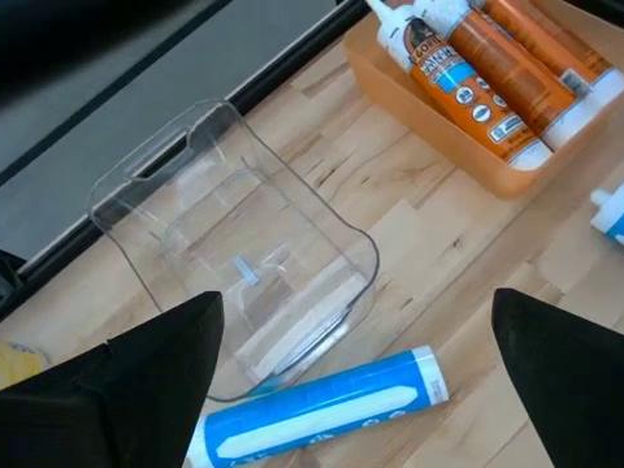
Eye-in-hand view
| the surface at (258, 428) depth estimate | 0.34m. |
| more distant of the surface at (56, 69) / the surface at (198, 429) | The surface at (56, 69). |
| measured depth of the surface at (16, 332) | 0.48m. |
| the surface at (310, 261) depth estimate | 0.44m. |
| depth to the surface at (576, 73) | 0.41m. |
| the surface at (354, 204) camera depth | 0.46m. |
